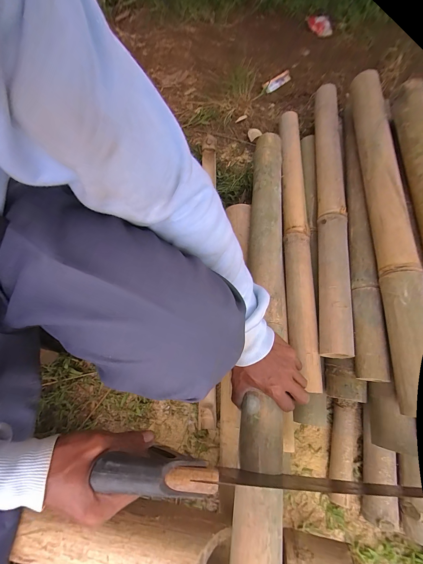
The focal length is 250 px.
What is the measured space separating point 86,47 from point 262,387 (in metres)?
0.389

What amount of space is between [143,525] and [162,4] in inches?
57.47

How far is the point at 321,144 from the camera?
60.1cm

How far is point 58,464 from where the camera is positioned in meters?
0.240

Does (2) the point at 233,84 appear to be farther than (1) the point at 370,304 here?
Yes

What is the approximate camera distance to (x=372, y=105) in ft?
1.714

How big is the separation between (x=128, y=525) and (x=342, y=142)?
32.85 inches

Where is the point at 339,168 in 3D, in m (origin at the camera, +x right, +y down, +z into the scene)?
(0.280, -0.248, 0.552)

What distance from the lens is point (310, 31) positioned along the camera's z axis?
2.555ft

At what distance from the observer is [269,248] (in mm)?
482

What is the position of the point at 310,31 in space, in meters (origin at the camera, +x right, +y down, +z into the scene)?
(0.308, -0.782, 0.786)

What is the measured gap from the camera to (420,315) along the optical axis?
371 mm

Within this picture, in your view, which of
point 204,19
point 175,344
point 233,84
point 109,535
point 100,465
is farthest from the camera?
point 204,19

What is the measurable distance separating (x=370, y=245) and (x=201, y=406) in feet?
1.493

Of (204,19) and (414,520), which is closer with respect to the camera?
(414,520)

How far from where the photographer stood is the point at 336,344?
0.422 m

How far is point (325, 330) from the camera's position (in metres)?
0.441

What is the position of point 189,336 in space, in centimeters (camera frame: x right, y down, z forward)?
(-1.7, 4.2, 19.6)

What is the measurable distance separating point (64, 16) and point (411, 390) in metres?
0.517

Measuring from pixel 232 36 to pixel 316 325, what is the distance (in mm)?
911

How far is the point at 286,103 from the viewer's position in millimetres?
754

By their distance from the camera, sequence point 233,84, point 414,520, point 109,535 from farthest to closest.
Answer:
1. point 233,84
2. point 414,520
3. point 109,535

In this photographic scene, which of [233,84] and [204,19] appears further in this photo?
[204,19]
